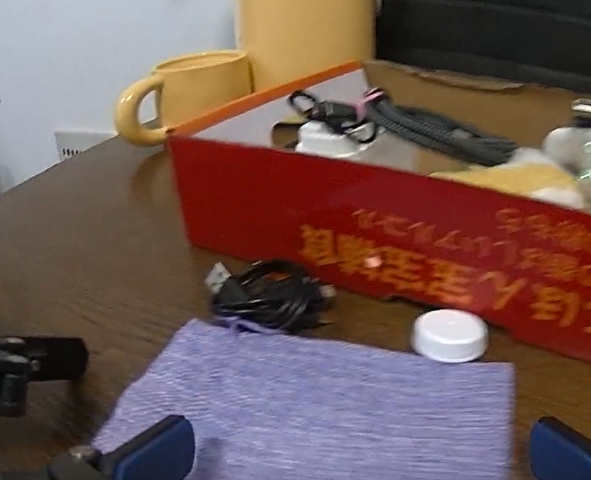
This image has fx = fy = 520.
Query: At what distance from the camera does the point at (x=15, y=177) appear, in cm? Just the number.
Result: 151.3
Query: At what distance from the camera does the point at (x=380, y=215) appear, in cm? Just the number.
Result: 21.8
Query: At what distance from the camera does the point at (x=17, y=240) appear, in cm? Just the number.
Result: 35.0
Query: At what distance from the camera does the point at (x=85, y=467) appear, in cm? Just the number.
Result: 8.0
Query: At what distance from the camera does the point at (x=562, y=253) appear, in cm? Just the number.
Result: 17.7
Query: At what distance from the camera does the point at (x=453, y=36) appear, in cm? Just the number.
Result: 52.5
